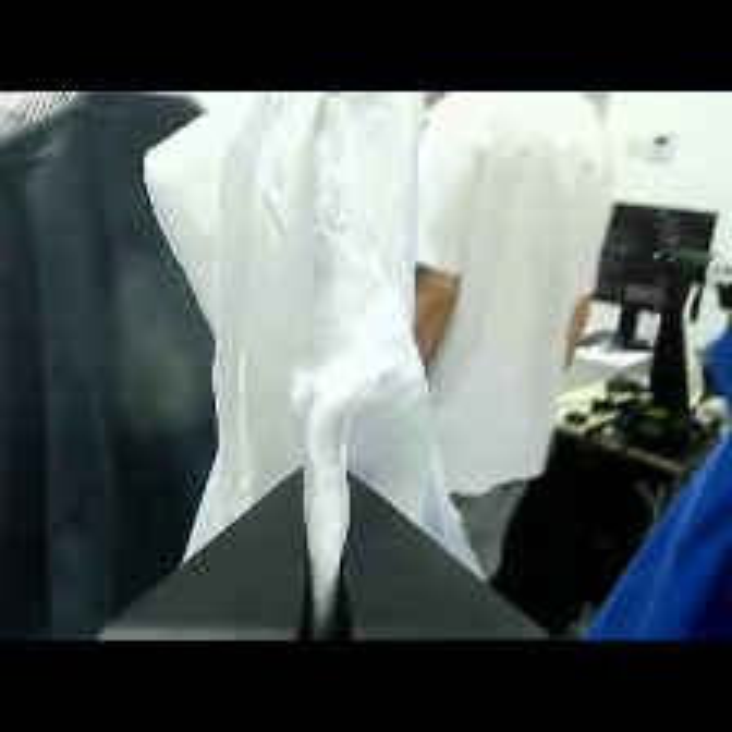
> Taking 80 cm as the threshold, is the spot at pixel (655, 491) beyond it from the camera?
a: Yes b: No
a: Yes
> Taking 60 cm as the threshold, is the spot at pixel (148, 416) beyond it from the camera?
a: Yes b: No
a: Yes
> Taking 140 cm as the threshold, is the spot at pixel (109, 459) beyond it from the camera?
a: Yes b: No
b: No
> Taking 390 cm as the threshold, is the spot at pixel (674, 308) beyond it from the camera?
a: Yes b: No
b: No
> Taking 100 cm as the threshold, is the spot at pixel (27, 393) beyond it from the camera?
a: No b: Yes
a: No
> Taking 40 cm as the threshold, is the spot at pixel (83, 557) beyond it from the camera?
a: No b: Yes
b: Yes
